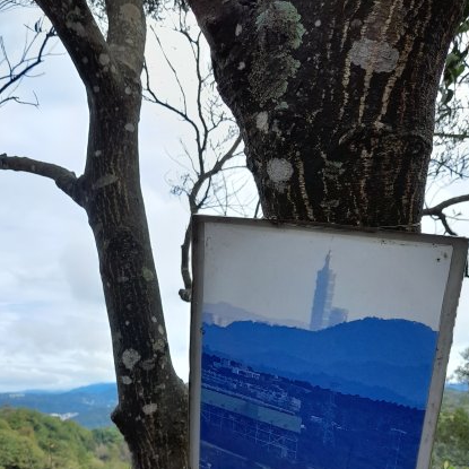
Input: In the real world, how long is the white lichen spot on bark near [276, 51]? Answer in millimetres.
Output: 93
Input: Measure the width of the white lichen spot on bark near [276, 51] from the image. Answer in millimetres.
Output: 39
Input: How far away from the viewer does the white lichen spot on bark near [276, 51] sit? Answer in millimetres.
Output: 756
